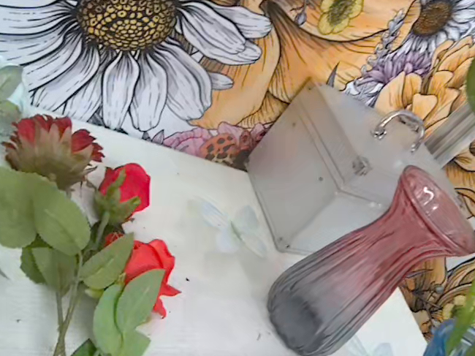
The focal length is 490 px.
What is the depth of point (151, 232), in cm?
54.2
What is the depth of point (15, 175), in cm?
45.1
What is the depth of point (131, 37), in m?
0.543
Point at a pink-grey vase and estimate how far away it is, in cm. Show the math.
Pixel: (329, 294)
Edges: (274, 328), (453, 200)
Apparent size = √((453 − 274)² + (328 − 200)²) = 220 px
Actual size ≈ 22.8 cm
Depth = focal length × actual size ÷ apparent size = 490 × 22.8 ÷ 220 = 50.8 cm
